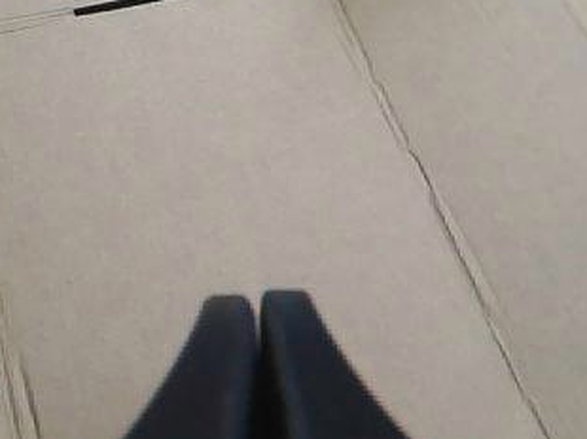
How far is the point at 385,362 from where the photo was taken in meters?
0.356

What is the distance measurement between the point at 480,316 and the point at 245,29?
0.161 m

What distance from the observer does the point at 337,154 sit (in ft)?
1.291

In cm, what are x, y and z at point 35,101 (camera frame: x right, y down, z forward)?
(-10.8, -4.9, 38.5)

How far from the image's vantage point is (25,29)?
0.401 m

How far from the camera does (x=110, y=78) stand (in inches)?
15.56

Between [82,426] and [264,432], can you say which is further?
[82,426]

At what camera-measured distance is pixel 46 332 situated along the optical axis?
34.3 centimetres

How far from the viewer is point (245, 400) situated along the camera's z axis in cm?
9.3

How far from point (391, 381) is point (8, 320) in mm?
141

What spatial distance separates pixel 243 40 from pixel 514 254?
0.148 meters

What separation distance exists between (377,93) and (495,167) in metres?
0.059

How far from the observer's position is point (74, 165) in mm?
374

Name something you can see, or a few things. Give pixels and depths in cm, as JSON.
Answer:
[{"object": "box", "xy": [142, 182], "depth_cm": 37.5}]

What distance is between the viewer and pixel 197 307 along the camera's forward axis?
0.355m

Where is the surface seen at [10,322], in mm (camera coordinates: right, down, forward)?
(-103, 37, 343)

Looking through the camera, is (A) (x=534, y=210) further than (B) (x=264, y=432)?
Yes
